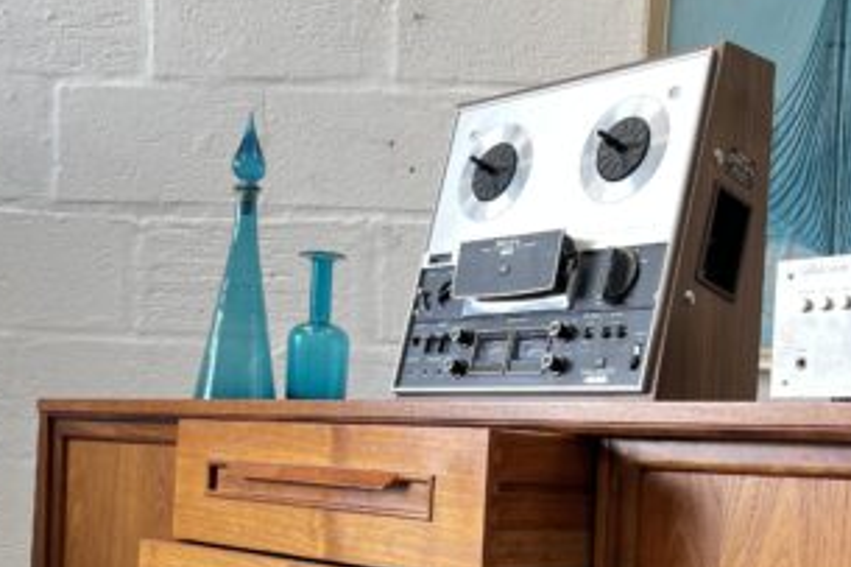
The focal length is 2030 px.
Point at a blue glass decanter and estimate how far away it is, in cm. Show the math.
Location: (241, 297)
Edges: (232, 398), (252, 115)
Size in the image = sqrt((252 - 232)^2 + (398 - 115)^2) = 284 px
Real size ≈ 33.3 cm
Distance = focal length * real size / size in the image = 2030 * 33.3 / 284 = 238.0 cm
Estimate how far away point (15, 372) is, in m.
3.010
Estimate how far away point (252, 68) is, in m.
2.925
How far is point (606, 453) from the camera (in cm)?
185.4
